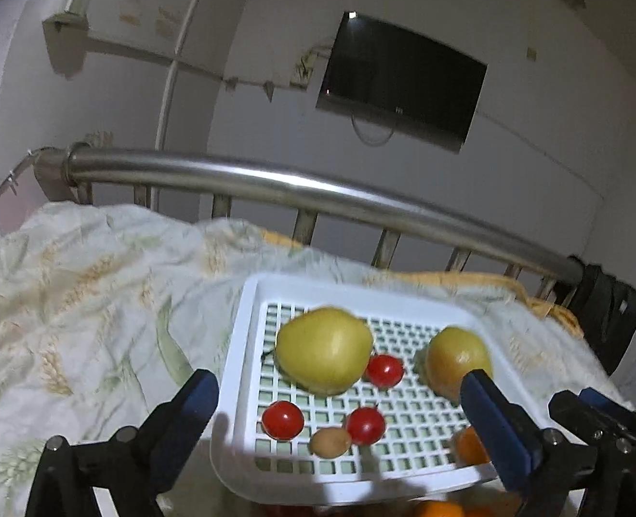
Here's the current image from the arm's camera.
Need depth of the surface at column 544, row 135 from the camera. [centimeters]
That's 127.4 cm.
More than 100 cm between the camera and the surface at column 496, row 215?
Yes.
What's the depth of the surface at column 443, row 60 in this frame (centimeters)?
The depth is 108.9 cm.
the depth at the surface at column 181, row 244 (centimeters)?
Estimated at 35.2 cm.
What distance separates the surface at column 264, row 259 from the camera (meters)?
Close to 0.391 m.
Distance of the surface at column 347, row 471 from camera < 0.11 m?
No.
